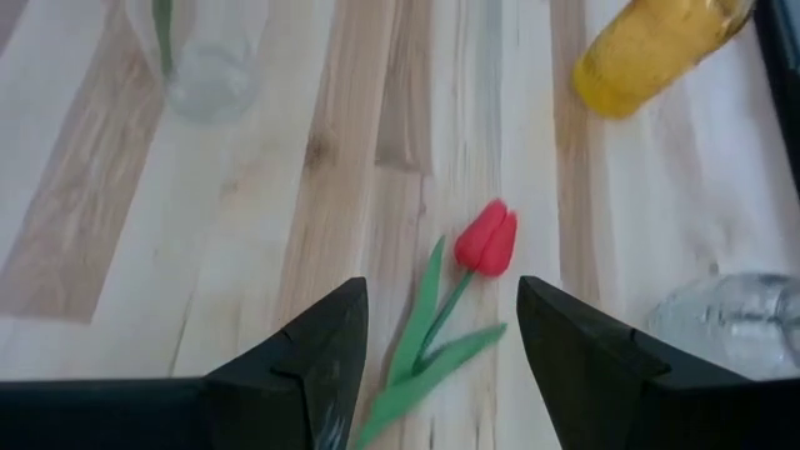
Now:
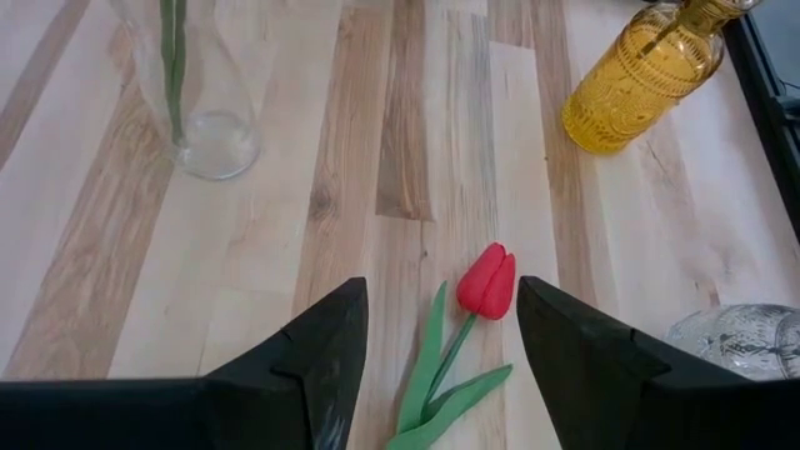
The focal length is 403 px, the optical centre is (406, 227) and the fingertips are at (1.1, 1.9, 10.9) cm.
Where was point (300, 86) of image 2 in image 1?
[300, 26]
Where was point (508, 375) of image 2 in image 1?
[501, 335]
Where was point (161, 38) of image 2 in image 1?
out of view
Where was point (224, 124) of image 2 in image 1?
[217, 60]
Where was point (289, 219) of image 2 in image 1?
[284, 165]
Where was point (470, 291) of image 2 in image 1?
[469, 248]
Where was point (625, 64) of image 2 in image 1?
[646, 19]
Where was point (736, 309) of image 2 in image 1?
[736, 279]
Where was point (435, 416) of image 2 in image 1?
[427, 370]
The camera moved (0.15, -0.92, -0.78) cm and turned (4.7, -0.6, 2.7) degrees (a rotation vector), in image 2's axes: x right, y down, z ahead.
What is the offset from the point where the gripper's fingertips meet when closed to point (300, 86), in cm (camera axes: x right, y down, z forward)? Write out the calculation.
Match in image 1: (300, 26)
Lens distortion: small, but there's too little parallax to triangulate reliably
Depth ≈ 30.4 cm
Right of the camera = (x - centre x) × depth / focal length = (300 - 406) × 30.4 / 403 = -8.0 cm
Down from the camera = (y - centre y) × depth / focal length = (86 - 227) × 30.4 / 403 = -10.6 cm
From the fingertips = (right, down, depth) - fingertips = (-8.0, -10.6, 30.4) - (1.1, 1.9, 10.9) = (-9.1, -12.5, 19.5) cm
Would the fingertips close on that exact spot? no
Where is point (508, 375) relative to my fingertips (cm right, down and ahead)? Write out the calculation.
Match in image 1: (501, 335)
Lens distortion: small
With the camera's turn undone = (501, 335) rotated by (-4.7, 0.6, -2.7) degrees = (514, 367)
Shift in y = 367 - 375 = -8 px, too small to triangulate
Depth ≈ 24.7 cm
Right of the camera = (x - centre x) × depth / focal length = (508 - 406) × 24.7 / 403 = 6.3 cm
Down from the camera = (y - centre y) × depth / focal length = (375 - 227) × 24.7 / 403 = 9.1 cm
From the fingertips = (right, down, depth) - fingertips = (6.3, 9.1, 24.7) - (1.1, 1.9, 10.9) = (5.2, 7.2, 13.8) cm
Would the fingertips close on that exact spot? no
